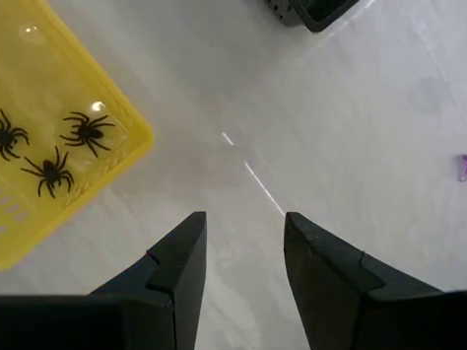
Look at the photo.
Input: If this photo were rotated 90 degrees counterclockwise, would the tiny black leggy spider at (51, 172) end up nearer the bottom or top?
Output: bottom
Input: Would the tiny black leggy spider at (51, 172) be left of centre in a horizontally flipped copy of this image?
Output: no
